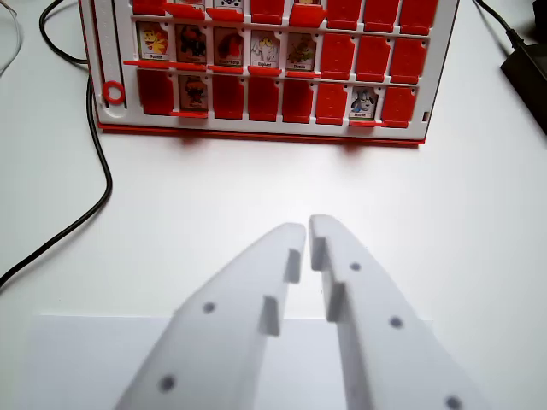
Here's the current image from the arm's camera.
Q1. depth of the red flip-card game board seen at (255, 128)
Use a full sentence.
A1. The camera depth at the red flip-card game board seen at (255, 128) is 27.7 cm.

Q2. Estimate the true distance between the surface at (482, 31) and the red flip-card game board seen at (255, 128). Use a full sentence.
A2. The estimated distance from the red flip-card game board seen at (255, 128) to the surface at (482, 31) is 33.6 cm.

Q3. The surface at (108, 297) vs the surface at (482, 31): is the first one farther from the camera?
A3. No.

Q4. Let me know the depth of the surface at (167, 225). Use a full sentence.
A4. The image puts the surface at (167, 225) at a depth of 24.4 cm.

Q5. How far away from the viewer does the surface at (71, 280) sit? Use a full sentence.
A5. The surface at (71, 280) sits 22.1 cm from the camera.

